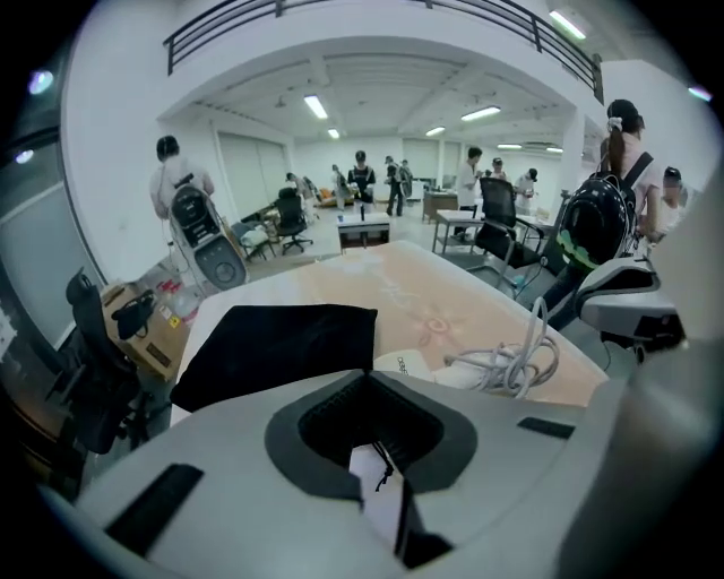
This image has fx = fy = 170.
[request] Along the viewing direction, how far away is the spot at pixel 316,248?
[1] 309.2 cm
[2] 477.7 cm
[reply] [1] 309.2 cm
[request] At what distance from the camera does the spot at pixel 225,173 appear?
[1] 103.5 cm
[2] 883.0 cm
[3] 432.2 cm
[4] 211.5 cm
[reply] [4] 211.5 cm
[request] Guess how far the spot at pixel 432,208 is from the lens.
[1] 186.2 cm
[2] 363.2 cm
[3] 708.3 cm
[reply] [2] 363.2 cm
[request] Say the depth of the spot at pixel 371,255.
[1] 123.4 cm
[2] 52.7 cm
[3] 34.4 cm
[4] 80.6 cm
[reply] [2] 52.7 cm
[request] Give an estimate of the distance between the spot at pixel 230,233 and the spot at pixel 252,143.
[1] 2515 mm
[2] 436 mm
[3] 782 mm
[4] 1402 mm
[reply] [1] 2515 mm
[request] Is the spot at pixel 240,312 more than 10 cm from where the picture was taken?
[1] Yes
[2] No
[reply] [1] Yes
